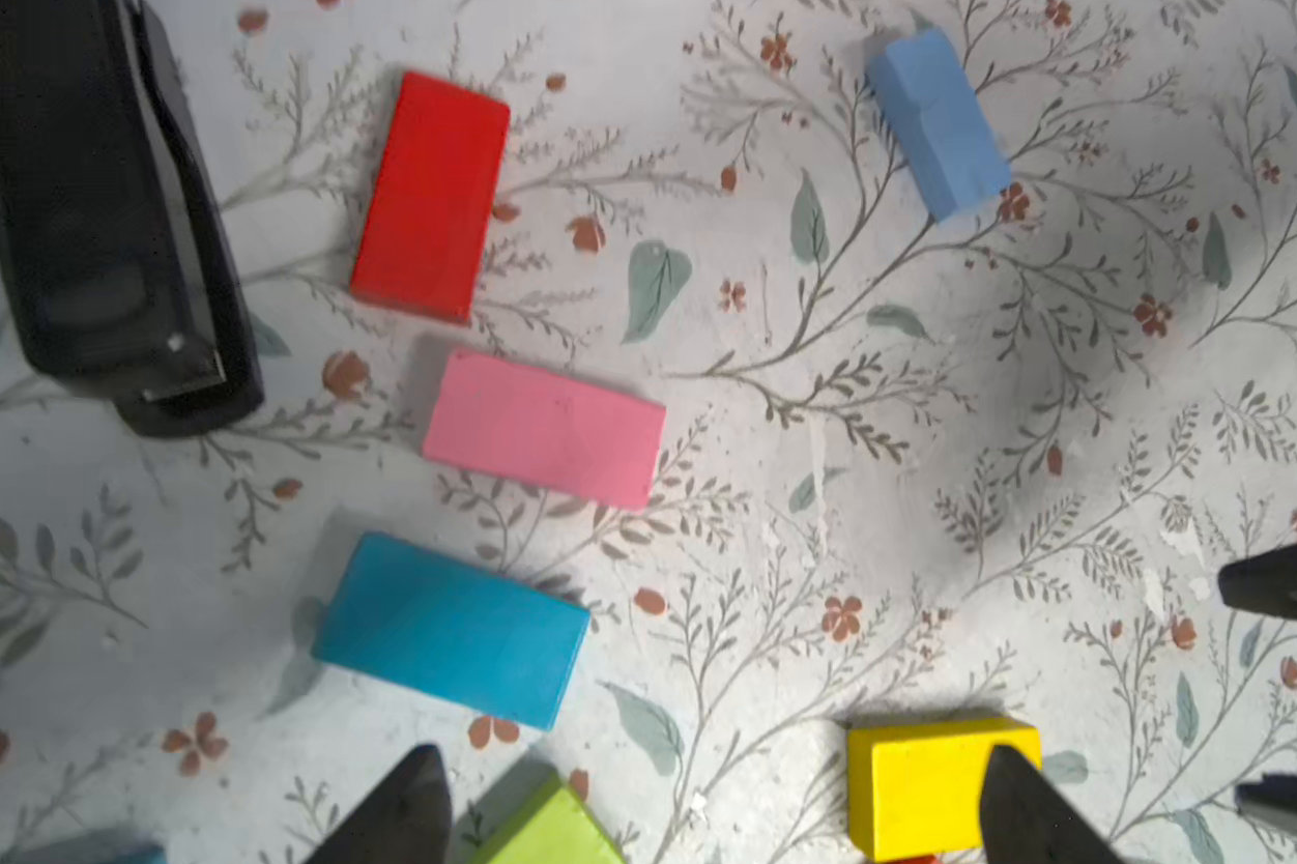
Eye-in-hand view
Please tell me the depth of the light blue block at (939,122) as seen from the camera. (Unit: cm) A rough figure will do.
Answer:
Depth: 25 cm.
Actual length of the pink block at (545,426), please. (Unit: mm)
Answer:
Roughly 60 mm at its longest.
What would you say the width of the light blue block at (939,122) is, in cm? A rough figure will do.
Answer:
roughly 3 cm
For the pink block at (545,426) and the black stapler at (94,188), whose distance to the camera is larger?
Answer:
Looks like the pink block.
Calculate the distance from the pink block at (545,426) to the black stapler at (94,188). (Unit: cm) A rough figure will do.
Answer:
Roughly 10 cm in a straight line.
